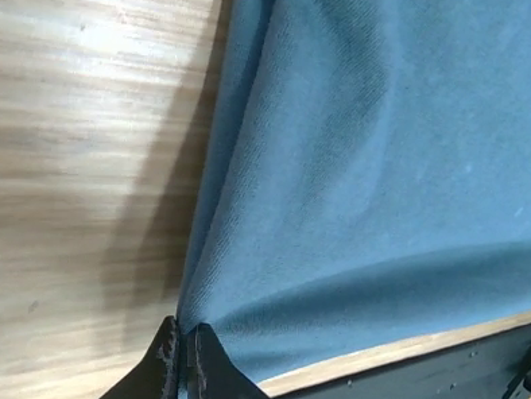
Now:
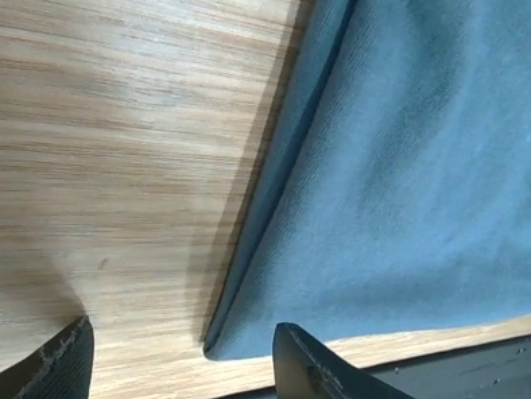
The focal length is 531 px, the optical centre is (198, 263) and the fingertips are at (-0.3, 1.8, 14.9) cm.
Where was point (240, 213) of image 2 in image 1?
[169, 247]
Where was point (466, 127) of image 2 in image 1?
[401, 149]
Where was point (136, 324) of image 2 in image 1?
[75, 362]
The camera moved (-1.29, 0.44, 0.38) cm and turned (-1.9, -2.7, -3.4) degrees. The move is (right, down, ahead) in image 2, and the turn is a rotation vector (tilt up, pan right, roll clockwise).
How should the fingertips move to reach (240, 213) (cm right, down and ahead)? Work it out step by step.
In image 1: (169, 247)
Lens distortion: small
With the camera's turn undone = (169, 247) rotated by (1.9, 2.7, 3.4) degrees = (196, 228)
Shift in x = 196 − 240 = -44 px
Pixels from centre = 196 − 198 = -2 px
Depth = (focal length × move right − pixels from centre × move ahead) / shift = (531 × (-1.29) − (-2) × 0.38) / (-44) = (-684.99 − (-0.76)) / (-44) = -684.23 / (-44) = 15.6 cm
Right of the camera = (x − centre x) × depth / focal length = (240 − 198) × 15.6 / 531 = 1.2 cm
Down from the camera = (y − centre y) × depth / focal length = (213 − 263) × 15.6 / 531 = -1.5 cm
From the fingertips = (right, down, depth) − fingertips = (1.2, -1.5, 15.6) − (-0.3, 1.8, 14.9) = (1.5, -3.3, 0.7) cm
Is that point where the fingertips would close? no
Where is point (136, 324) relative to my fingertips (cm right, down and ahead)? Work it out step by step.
In image 1: (75, 362)
Lens distortion: small
With the camera's turn undone = (75, 362) rotated by (1.9, 2.7, 3.4) degrees = (97, 336)
Shift in x = 97 − 136 = -39 px
Pixels from centre = 97 − 198 = -101 px
Depth = (focal length × move right − pixels from centre × move ahead) / shift = (531 × (-1.29) − (-101) × 0.38) / (-39) = (-684.99 − (-38.38)) / (-39) = -646.61 / (-39) = 16.6 cm
Right of the camera = (x − centre x) × depth / focal length = (136 − 198) × 16.6 / 531 = -1.9 cm
Down from the camera = (y − centre y) × depth / focal length = (324 − 263) × 16.6 / 531 = 1.9 cm
From the fingertips = (right, down, depth) − fingertips = (-1.9, 1.9, 16.6) − (-0.3, 1.8, 14.9) = (-1.6, 0.1, 1.7) cm
Is that point where the fingertips would close? maybe
